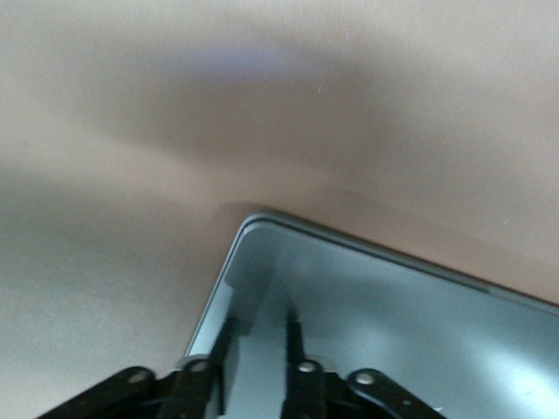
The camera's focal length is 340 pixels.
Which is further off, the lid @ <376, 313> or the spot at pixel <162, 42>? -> The lid @ <376, 313> is deeper.
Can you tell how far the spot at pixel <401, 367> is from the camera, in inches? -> 7.6 in.
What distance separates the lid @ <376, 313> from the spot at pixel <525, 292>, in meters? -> About 0.082 m.
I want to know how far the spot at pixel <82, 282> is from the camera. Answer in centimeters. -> The spot at pixel <82, 282> sits about 15.4 cm away.
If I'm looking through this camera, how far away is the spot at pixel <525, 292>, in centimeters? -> The spot at pixel <525, 292> sits about 17.7 cm away.
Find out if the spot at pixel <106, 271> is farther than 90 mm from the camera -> yes
